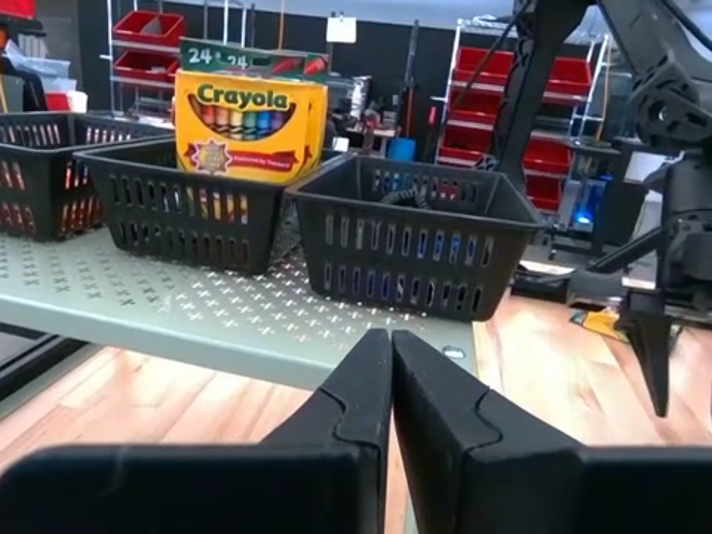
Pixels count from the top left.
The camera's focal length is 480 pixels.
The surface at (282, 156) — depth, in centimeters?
Somewhere near 27.4 cm.

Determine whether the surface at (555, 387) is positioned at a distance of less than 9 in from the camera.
no

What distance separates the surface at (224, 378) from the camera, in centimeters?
Roughly 42.0 cm from the viewpoint.

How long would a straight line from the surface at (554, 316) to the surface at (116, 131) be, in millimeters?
approx 550 mm

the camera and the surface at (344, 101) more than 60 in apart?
yes

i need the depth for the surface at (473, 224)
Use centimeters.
I'd say 19.6 cm.

